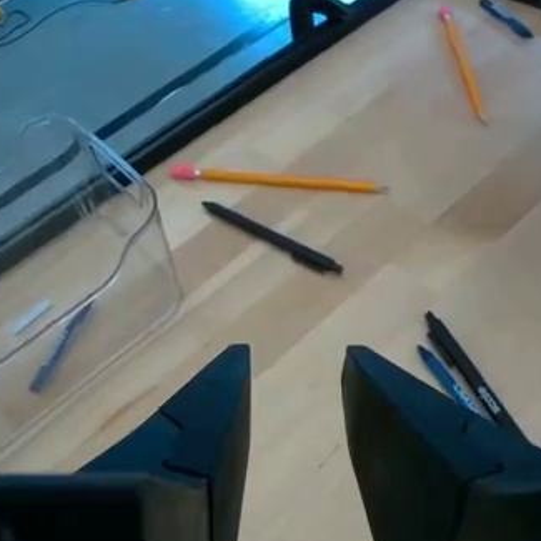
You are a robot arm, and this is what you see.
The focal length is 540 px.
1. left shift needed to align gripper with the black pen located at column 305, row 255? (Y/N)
N
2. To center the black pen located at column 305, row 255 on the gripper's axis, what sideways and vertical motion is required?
The gripper should go 4cm right and 7cm down.
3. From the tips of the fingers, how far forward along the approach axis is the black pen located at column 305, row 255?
That'd be 31cm.
